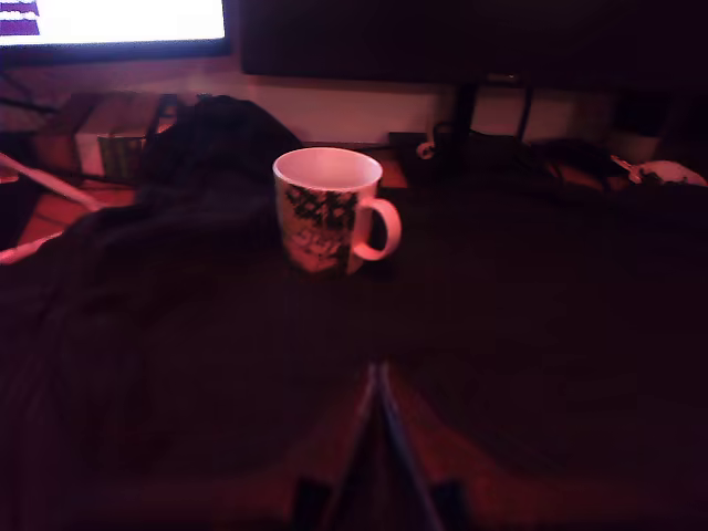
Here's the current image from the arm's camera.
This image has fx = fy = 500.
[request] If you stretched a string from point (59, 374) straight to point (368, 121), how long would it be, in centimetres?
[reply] That's roughly 49.2 cm.
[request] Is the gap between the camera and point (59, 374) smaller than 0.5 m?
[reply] Yes
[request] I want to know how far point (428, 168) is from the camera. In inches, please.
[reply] 22.4 in or so.
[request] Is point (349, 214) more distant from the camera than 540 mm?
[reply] No
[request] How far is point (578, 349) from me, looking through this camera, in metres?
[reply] Estimated at 0.334 m.
